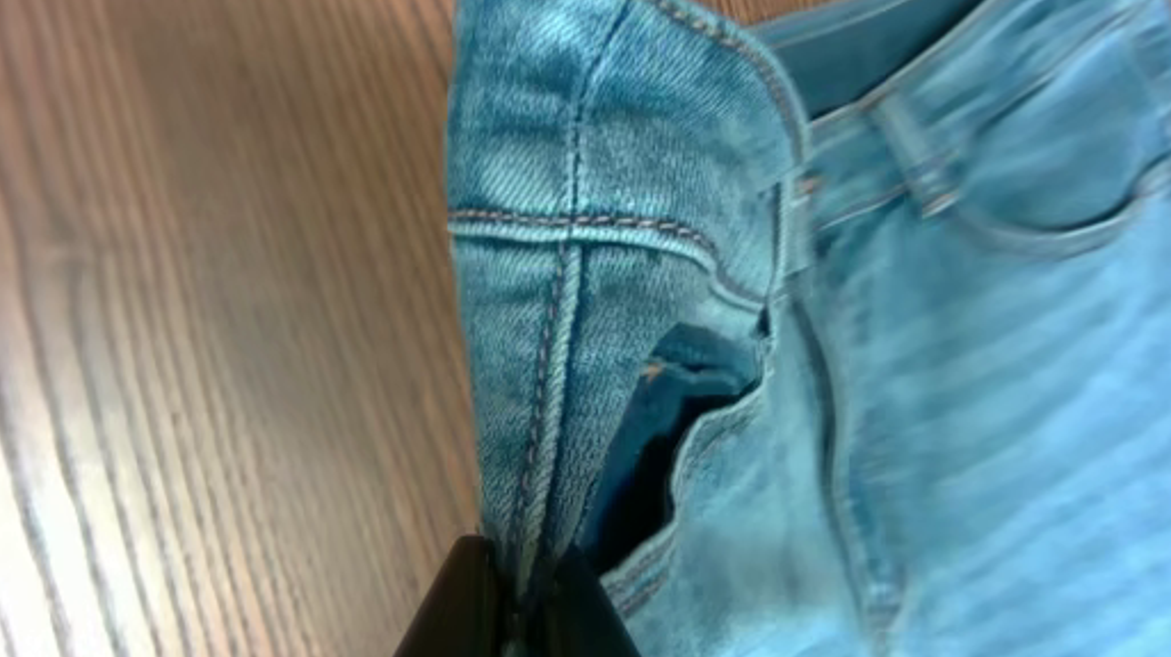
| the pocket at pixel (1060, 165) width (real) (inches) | 2.7 |
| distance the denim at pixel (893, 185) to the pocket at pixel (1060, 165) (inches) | 2.8 |
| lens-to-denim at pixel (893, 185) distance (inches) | 10.7 |
